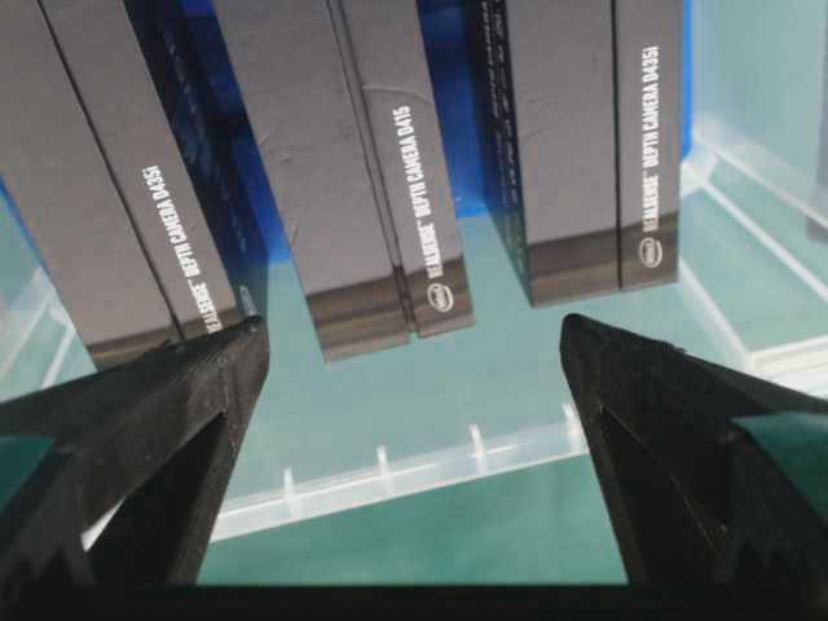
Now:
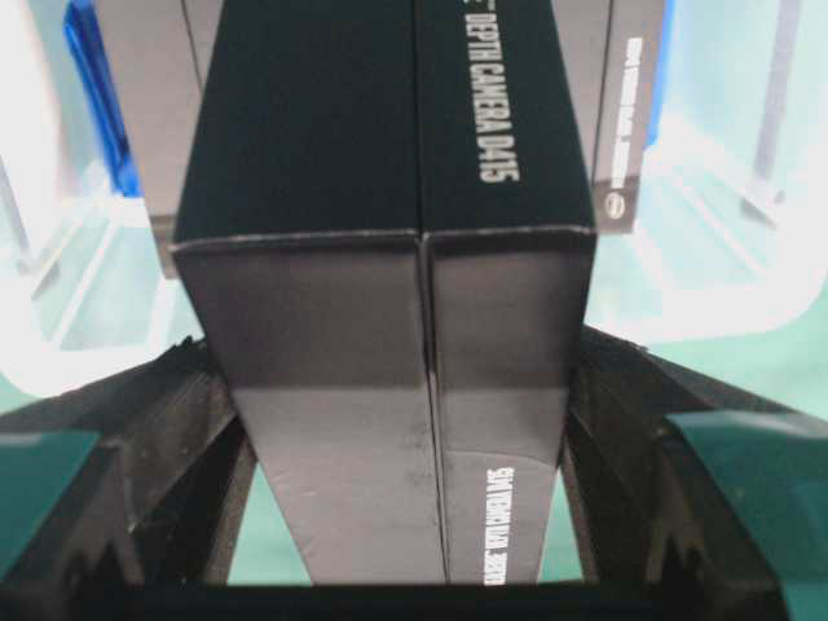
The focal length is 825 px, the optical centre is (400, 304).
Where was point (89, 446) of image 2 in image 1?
on the gripper
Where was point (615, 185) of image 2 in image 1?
[648, 228]
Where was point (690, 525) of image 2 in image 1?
on the gripper
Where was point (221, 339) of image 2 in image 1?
moved
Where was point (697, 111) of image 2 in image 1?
[734, 114]
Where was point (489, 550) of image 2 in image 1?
out of view
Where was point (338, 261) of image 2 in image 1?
out of view
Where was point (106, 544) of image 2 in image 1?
on the gripper
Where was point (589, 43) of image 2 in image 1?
[591, 63]
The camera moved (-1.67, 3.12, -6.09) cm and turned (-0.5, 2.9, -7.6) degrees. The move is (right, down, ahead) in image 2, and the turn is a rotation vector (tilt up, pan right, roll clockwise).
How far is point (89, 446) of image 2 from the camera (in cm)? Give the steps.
Match in image 1: it moves with the camera, so can't triangulate
Depth ≈ 9.7 cm
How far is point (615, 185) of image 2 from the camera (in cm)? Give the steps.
Match in image 1: (648, 228)
Lens distortion: small
Without the rotation = (648, 228) rotated by (0.5, -2.9, 7.6) degrees = (612, 252)
Parallax in y = 252 − 185 = 67 px
Pixels from centre = 252 − 304 = -52 px
Depth = (focal length × move down − pixels from centre × move ahead) ÷ parallax = (825 × 3.12 − (-52) × (-6.09)) ÷ 67 = (2574 − 316.68) ÷ 67 = 2257.32 ÷ 67 = 33.7 cm
